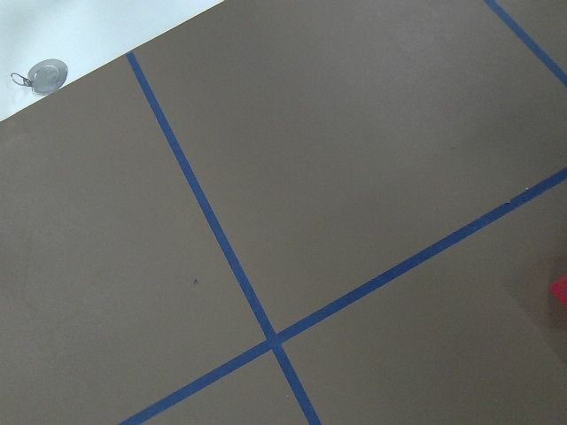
### closer one? the spot at (300,64) / the spot at (425,330)
spot at (425,330)

### depth of the spot at (129,231)
Give it in cm. Number only.
45.2

### 33 cm: is the spot at (432,55) farther than that from the camera? Answer yes or no.
yes

### Measure the straight-line distance from the spot at (425,330) to the spot at (202,310). Give it in cm. Number only.
21.8

### Give the depth of the spot at (104,317) relative to the camera. Give it in cm. Number only.
42.7

### Say the depth of the spot at (202,310). Give it in cm. Number only.
41.6

### How far are the spot at (129,231) and the spot at (432,55) from each other, in cm? Number only.
39.4

